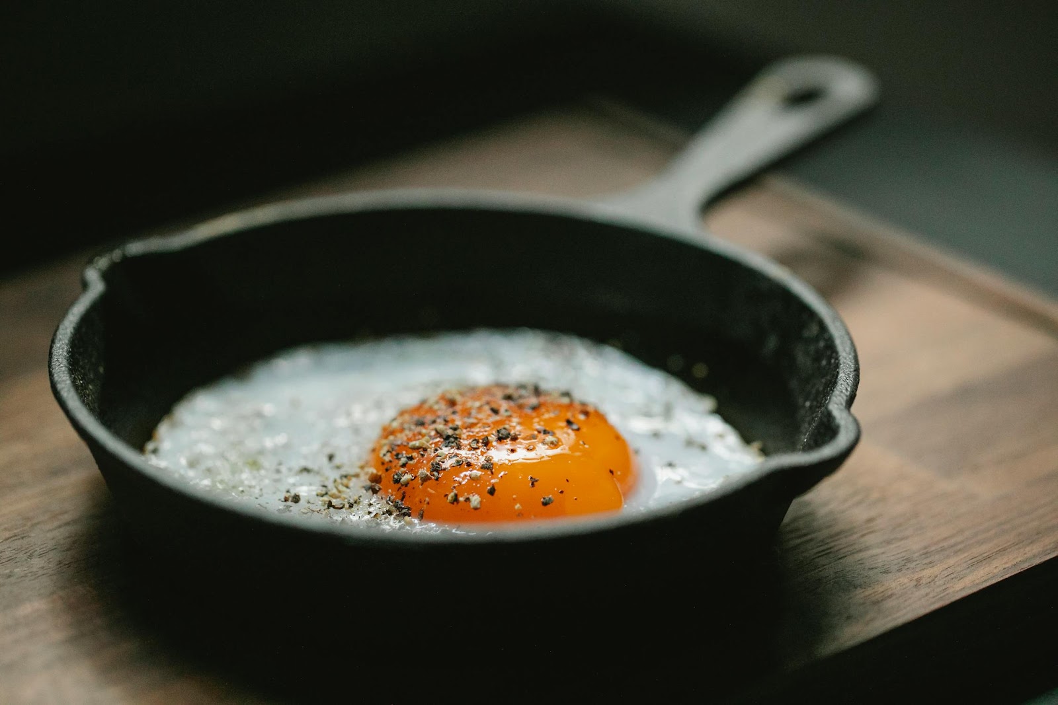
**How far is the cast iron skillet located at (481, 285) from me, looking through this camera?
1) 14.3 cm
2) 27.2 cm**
2

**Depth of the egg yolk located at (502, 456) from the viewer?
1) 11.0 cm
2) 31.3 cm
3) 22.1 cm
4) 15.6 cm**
3

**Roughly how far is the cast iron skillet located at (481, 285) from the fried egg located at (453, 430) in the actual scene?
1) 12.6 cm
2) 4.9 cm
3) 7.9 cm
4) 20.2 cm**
2

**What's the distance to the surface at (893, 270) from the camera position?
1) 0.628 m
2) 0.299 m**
2

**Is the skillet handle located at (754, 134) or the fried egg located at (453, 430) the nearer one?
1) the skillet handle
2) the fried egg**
2

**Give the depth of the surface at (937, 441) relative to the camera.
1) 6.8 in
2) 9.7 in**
2

